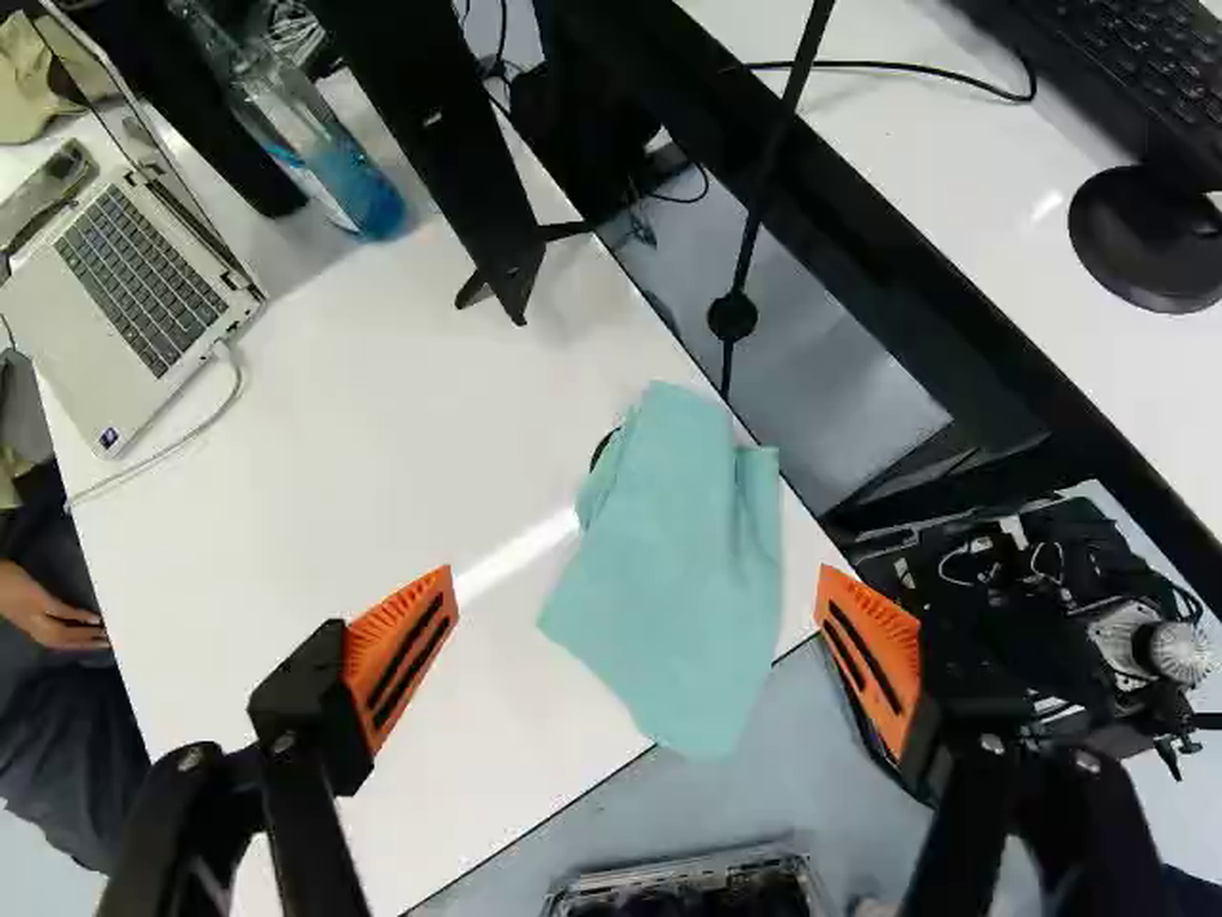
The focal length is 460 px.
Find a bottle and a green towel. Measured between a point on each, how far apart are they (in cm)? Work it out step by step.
Bottle: at (277, 104), depth ≈ 35.0 cm
Green towel: at (663, 602), depth ≈ 35.9 cm
Offset in the image plane ≈ 49.8 cm
Depth offset = 35.9 − 35.0 = 0.9 cm
Total distance = √(offset in the image plane² + depth offset²) = √(49.8² + 0.9²) = 49.8 cm
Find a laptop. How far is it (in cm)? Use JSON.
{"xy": [125, 300], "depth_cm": 47.2}
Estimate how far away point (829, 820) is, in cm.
100.5
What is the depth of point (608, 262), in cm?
44.5
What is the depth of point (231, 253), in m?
0.43
